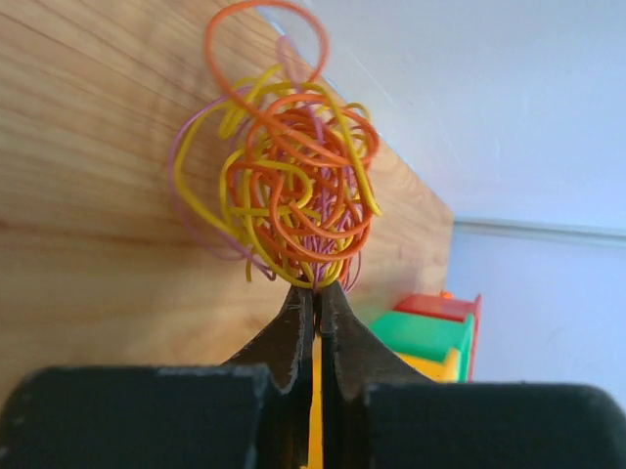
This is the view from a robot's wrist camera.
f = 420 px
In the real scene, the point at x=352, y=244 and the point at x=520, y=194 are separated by 463 millimetres, point to point.
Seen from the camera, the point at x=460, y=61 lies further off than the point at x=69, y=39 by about 90 millimetres.
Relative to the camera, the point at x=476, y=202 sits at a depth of 627 millimetres.
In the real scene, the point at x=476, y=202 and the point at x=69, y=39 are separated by 608 millimetres, point to point.
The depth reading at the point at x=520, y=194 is 518 millimetres.
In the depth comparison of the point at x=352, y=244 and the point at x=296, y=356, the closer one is the point at x=296, y=356.
